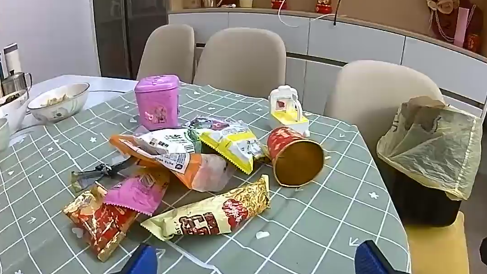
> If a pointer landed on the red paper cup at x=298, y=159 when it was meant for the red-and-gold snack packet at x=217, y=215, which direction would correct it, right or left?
Left.
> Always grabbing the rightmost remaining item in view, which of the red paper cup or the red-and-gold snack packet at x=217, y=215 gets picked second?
The red-and-gold snack packet.
